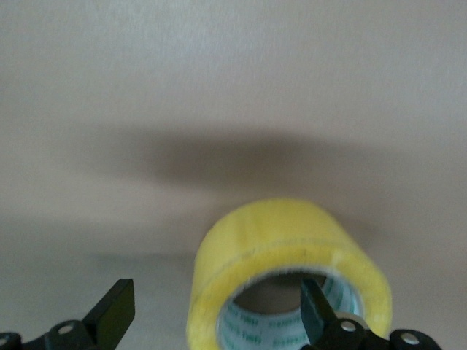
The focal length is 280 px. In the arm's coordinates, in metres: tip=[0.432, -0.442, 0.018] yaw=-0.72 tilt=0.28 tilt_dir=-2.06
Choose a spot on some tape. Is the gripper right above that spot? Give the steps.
Tape: at (270, 237)
Going straight down, the gripper lands at: (218, 285)
Gap right in the image ≈ 0.027 m
Gap up in the image ≈ 0.040 m
Image right, in the arm's axes = (cos(yaw), sin(yaw)) = (cos(-0.72), sin(-0.72)) = (0.752, -0.659)
Image up, in the arm's axes = (-sin(yaw), cos(yaw)) = (0.659, 0.752)
Move = gap right × image right + gap up × image up = 0.027 × (0.752, -0.659) + 0.040 × (0.659, 0.752) = (0.047, 0.012) m
New position = tip + move = (0.432, -0.442) + (0.047, 0.012) = (0.479, -0.430) m
Length of the move = √(0.047² + 0.012²) = 0.049 m
Lined up (within 0.02 m)? 0.049 ≥ 0.02, so no
